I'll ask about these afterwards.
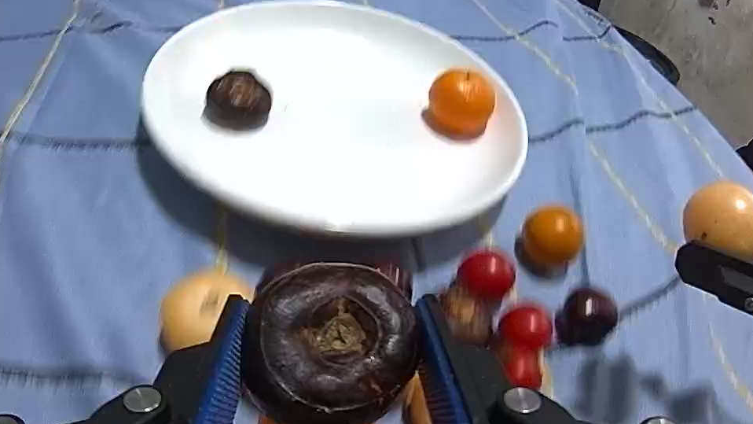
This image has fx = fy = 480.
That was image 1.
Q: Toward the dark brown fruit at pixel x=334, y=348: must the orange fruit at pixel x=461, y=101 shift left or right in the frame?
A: Left.
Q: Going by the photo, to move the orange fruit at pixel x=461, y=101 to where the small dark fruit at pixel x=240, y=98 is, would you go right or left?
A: Left.
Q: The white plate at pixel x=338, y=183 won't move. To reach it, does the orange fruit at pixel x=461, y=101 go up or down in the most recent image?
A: Down.
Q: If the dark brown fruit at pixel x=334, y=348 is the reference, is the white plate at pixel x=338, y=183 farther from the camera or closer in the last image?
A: Farther.
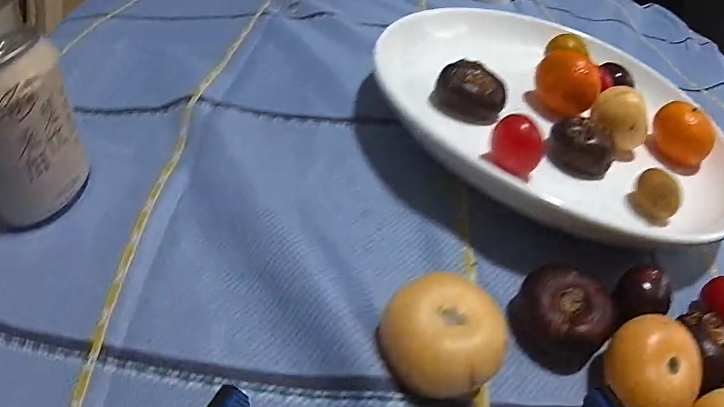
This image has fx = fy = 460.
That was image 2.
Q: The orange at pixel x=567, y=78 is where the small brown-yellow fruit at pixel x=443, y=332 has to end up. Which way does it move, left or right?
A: Right.
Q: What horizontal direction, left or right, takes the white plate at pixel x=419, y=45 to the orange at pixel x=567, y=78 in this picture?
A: Right.
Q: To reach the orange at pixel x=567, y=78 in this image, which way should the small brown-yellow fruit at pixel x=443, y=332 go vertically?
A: Up.
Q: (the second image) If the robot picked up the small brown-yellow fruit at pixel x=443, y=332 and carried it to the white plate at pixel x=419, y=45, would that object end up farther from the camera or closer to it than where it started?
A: Farther.
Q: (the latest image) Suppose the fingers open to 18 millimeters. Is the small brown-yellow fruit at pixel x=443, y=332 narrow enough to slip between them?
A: No.
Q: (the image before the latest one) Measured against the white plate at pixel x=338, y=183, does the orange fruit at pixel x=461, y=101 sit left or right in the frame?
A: Right.
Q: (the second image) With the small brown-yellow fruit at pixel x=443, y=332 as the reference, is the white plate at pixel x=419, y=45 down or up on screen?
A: Up.
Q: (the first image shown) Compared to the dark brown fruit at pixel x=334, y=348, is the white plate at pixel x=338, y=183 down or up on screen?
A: Up.
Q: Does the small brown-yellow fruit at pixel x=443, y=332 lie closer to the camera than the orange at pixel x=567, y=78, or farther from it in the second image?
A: Closer.
